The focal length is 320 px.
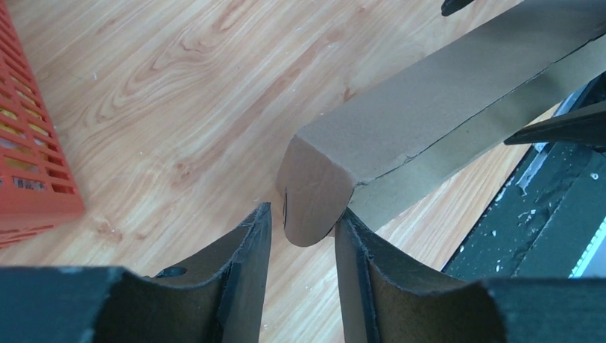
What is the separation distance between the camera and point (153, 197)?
0.320 meters

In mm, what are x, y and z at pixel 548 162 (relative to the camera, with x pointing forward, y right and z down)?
(379, 294, -11)

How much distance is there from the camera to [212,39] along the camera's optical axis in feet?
1.162

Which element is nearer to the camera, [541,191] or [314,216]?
[314,216]

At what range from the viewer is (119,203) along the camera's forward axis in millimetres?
315

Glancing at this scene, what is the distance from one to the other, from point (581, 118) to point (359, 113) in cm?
10.6

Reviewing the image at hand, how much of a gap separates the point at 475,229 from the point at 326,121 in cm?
28.6

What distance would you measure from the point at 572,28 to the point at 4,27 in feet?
1.459

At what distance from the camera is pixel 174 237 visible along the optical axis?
0.316 meters

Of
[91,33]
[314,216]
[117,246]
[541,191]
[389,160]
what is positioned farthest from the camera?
[541,191]

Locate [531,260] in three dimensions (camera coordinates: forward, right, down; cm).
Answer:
(35.3, 25.4, 9.9)

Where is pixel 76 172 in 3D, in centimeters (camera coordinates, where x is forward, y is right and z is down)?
(31.4, -22.2, 0.1)

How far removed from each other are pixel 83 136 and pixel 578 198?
0.551 metres

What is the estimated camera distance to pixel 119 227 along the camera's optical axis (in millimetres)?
311

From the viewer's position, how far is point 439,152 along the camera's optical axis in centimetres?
14.0

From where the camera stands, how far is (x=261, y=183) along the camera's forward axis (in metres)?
0.336

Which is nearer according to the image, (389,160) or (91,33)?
(389,160)

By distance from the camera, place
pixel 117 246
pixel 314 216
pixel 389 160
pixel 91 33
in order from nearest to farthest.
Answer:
1. pixel 389 160
2. pixel 314 216
3. pixel 117 246
4. pixel 91 33

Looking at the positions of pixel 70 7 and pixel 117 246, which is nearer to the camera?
pixel 117 246

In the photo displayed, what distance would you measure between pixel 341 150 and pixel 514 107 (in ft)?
0.297

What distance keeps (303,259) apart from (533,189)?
0.920 feet

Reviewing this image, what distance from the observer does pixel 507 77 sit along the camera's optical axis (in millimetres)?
151

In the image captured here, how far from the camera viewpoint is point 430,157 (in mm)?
138
